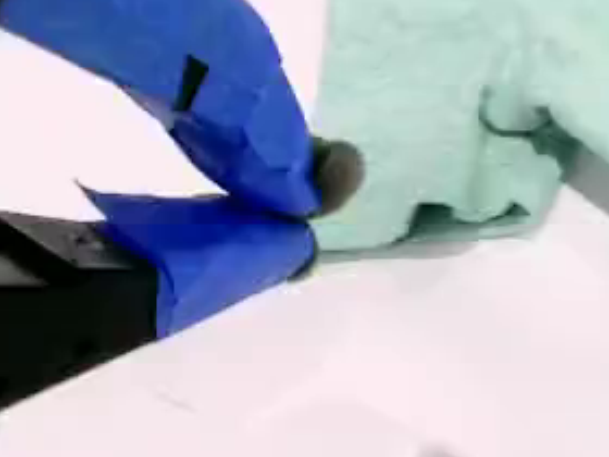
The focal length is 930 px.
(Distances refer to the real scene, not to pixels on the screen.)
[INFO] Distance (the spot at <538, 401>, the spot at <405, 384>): 3 centimetres
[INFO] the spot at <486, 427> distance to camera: 18 centimetres
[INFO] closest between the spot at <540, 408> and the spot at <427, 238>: The spot at <540, 408>
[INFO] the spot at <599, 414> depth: 16 centimetres
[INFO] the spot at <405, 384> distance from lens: 20 centimetres
